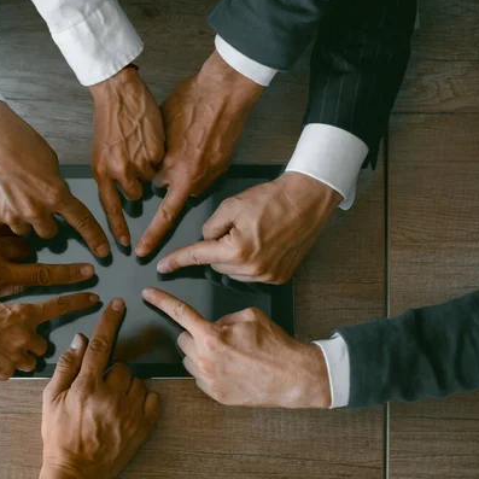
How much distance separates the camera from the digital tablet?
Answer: The digital tablet sits about 86.5 cm away.
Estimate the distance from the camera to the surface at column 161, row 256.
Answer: Looks like 86.7 cm.
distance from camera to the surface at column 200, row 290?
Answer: It's about 86.2 cm away.
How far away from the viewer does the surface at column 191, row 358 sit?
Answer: The surface at column 191, row 358 sits about 83.9 cm away.
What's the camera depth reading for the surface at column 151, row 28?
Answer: The camera is 89.0 cm from the surface at column 151, row 28.
